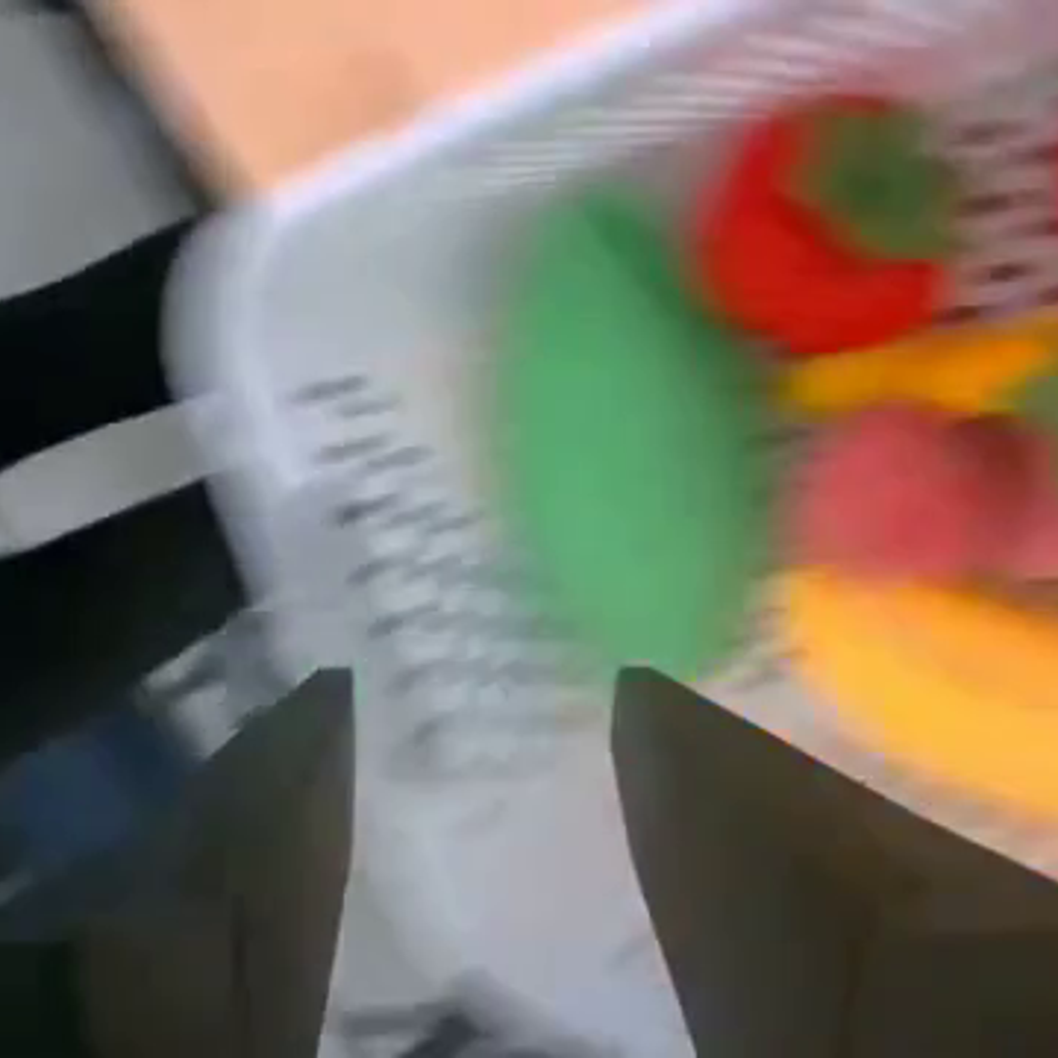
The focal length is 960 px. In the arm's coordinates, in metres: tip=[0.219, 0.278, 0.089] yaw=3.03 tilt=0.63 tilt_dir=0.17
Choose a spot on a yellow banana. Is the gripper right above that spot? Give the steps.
Yellow banana: pixel (1003, 721)
Where the gripper would land: (737, 447)
Error right in the image ≈ 0.052 m
Error up in the image ≈ -0.037 m
Image right, in the arm's axes = (cos(yaw), sin(yaw)) = (cos(3.03), sin(3.03)) = (-0.994, 0.111)
Image up, in the arm's axes = (-sin(yaw), cos(yaw)) = (-0.111, -0.994)
Move = error right × image right + error up × image up = 0.052 × (-0.994, 0.111) + (-0.037) × (-0.111, -0.994) = (-0.048, 0.043) m
Target = tip + move = (0.219, 0.278) + (-0.048, 0.043) = (0.171, 0.321) m
Length of the move = √((-0.048)² + 0.043²) = 0.064 m
Lined up (within 0.02 m)? 0.064 ≥ 0.02, so no
